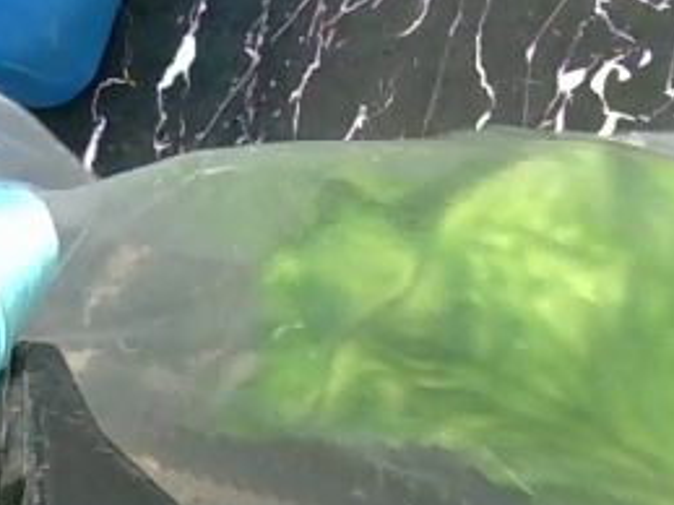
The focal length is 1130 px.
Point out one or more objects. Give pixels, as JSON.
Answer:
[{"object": "lettuce", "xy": [560, 305]}]

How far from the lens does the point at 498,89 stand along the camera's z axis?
17.19 inches

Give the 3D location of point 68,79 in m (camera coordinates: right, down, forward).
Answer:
(-0.124, -0.080, 0.512)

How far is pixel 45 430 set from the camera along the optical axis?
0.11 m

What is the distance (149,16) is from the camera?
531 millimetres

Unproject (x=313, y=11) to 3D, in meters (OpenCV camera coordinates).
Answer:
(-0.012, -0.102, 0.488)

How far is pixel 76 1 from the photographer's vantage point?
1.637 ft

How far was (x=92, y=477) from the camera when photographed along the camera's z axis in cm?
9.4

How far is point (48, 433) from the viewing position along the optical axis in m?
0.10

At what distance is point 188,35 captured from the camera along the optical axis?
1.691ft

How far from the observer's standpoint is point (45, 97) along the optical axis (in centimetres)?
51.5
